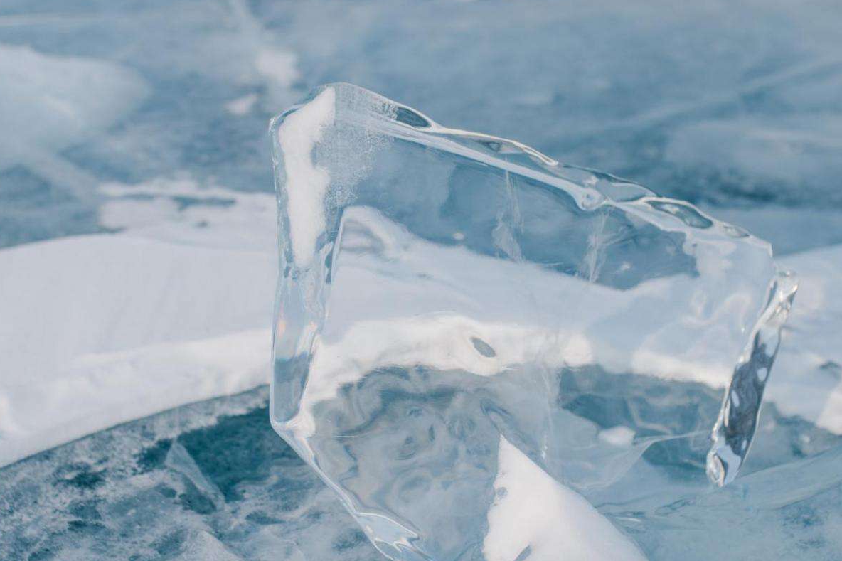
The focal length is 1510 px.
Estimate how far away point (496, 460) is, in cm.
94.9
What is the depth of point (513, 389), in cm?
97.1
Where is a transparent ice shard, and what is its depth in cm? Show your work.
Location: (502, 339)
Opposite edges: (279, 234), (745, 453)
Apparent span = √((745 - 279)² + (453 - 234)²) = 515 px
Actual span ≈ 33.0 cm
Depth = focal length × actual span / apparent span = 1510 × 33.0 / 515 = 96.8 cm
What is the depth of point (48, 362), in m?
1.13
